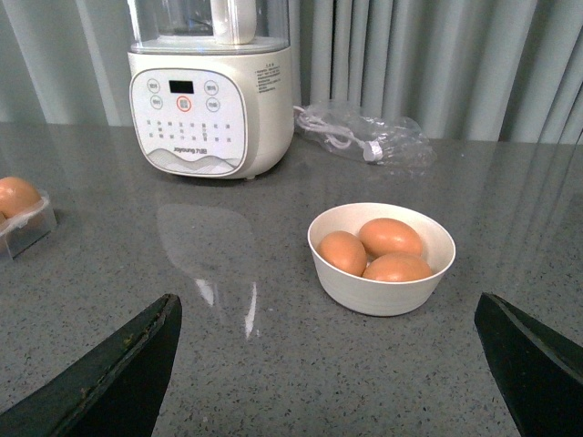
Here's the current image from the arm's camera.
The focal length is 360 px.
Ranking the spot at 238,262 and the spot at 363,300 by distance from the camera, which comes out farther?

The spot at 238,262.

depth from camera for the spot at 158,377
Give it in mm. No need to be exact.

88 mm.

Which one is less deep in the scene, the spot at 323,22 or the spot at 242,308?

The spot at 242,308.

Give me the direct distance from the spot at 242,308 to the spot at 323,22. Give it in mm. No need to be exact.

511 mm.

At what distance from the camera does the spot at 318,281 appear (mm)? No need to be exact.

323 mm.

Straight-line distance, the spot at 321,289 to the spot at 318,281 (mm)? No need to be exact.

10 mm.

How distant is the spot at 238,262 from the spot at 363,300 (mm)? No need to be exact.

133 mm.

